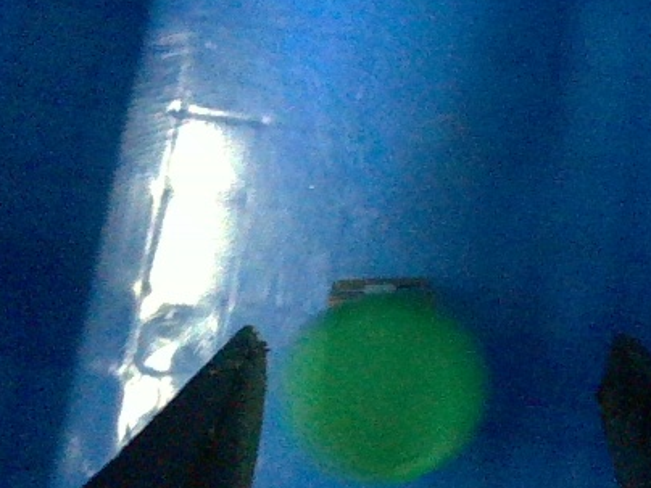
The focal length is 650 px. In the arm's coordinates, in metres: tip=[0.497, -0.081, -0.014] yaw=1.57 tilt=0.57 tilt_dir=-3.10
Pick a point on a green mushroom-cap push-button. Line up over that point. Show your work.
Green mushroom-cap push-button: pixel (385, 387)
Where the gripper would land: (424, 333)
Offset right in the image ≈ -0.007 m
Offset up in the image ≈ -0.010 m
Image right, in the arm's axes = (cos(yaw), sin(yaw)) = (cos(1.57), sin(1.57)) = (0.001, 1.000)
Image up, in the arm's axes = (-sin(yaw), cos(yaw)) = (-1.000, 0.001)
Move = offset right × image right + offset up × image up = -0.007 × (0.001, 1.000) + (-0.010) × (-1.000, 0.001) = (0.010, -0.007) m
Target = tip + move = (0.497, -0.081) + (0.010, -0.007) = (0.507, -0.088) m
Distance to move = √(0.010² + (-0.007)²) = 0.012 m
Already lined up (within 0.02 m)? 0.012 < 0.02, so yes
